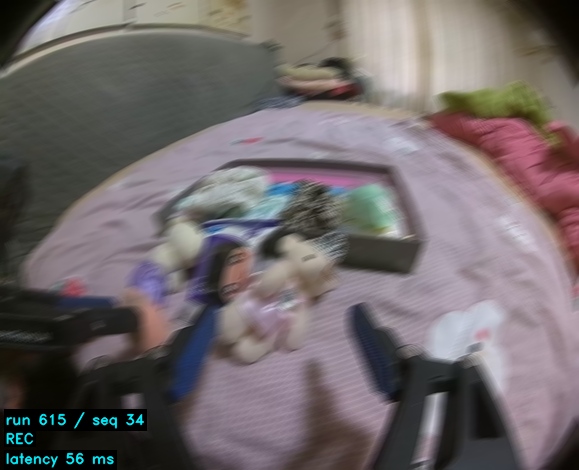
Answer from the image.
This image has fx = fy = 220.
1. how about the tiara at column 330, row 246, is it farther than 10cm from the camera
yes
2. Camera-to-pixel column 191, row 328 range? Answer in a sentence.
Measured from the camera, pixel column 191, row 328 is 9.0cm away.
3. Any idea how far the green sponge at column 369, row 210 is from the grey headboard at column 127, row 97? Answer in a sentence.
The Euclidean distance from the green sponge at column 369, row 210 to the grey headboard at column 127, row 97 measures 83.4cm.
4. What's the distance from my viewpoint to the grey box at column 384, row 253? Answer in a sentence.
The range from the camera to the grey box at column 384, row 253 is 18.8cm.
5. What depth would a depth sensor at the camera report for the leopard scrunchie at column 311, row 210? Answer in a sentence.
The camera's distance to the leopard scrunchie at column 311, row 210 comes out to 22.7cm.
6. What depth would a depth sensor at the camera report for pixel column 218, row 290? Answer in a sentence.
Looking through the camera, pixel column 218, row 290 is about 17.0cm away.
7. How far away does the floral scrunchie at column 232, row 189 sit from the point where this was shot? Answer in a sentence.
In this image, the depth of the floral scrunchie at column 232, row 189 is roughly 21.7cm.
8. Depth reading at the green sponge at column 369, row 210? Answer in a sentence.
In this image, the depth of the green sponge at column 369, row 210 is roughly 19.6cm.
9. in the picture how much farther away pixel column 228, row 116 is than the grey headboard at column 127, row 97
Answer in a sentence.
Measured from the camera, pixel column 228, row 116 sits behind the grey headboard at column 127, row 97 by 52.7cm.
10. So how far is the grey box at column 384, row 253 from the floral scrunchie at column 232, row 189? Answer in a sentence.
Measured point to point, the grey box at column 384, row 253 and the floral scrunchie at column 232, row 189 are 15.9cm apart.
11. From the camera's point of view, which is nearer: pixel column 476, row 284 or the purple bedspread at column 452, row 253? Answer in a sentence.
Looking at pixel column 476, row 284 and the purple bedspread at column 452, row 253, the camera sits closer to pixel column 476, row 284.
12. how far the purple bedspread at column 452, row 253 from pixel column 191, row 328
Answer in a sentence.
As the crow flies, the purple bedspread at column 452, row 253 to pixel column 191, row 328 is 27.0cm.
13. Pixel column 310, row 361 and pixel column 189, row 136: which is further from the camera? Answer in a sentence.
Of pixel column 310, row 361 and pixel column 189, row 136, the one with the larger depth is pixel column 189, row 136.
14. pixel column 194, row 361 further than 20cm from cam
no
